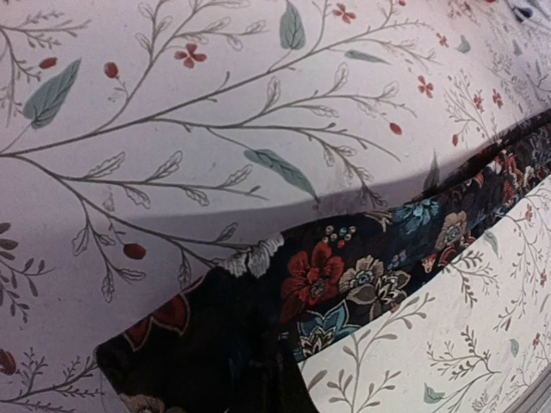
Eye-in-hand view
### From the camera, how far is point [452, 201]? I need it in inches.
4.7

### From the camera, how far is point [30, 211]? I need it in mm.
84

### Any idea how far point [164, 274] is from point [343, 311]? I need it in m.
0.070

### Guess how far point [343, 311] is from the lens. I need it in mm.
110

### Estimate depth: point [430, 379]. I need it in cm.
13.2

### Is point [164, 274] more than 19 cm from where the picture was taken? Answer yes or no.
no

